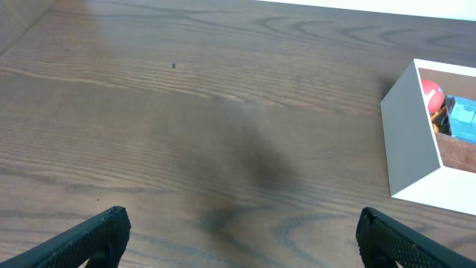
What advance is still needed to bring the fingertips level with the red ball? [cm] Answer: about 27.1 cm
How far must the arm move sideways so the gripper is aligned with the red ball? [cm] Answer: right: 28.6 cm
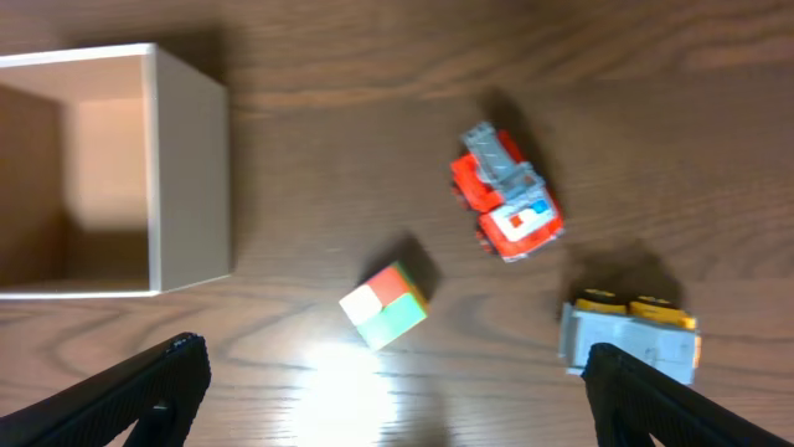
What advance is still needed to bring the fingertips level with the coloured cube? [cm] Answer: about 19.2 cm
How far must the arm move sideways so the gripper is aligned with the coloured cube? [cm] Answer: left: 0.8 cm
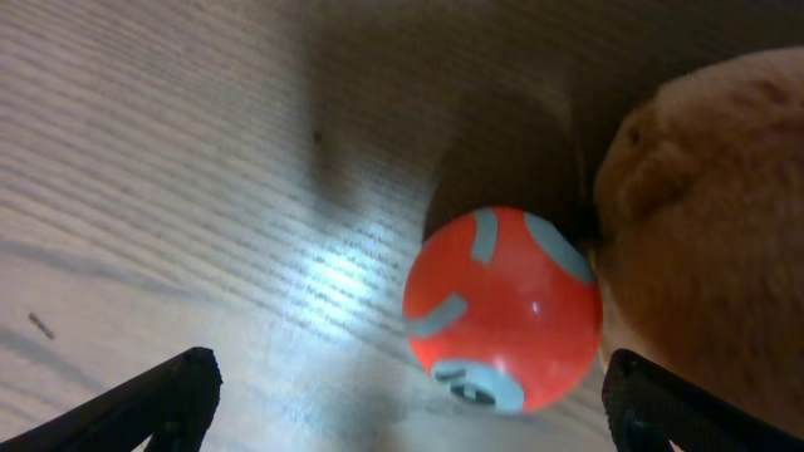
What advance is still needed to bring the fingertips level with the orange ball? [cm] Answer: about 1.4 cm
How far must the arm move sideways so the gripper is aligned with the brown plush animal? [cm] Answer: right: 6.1 cm
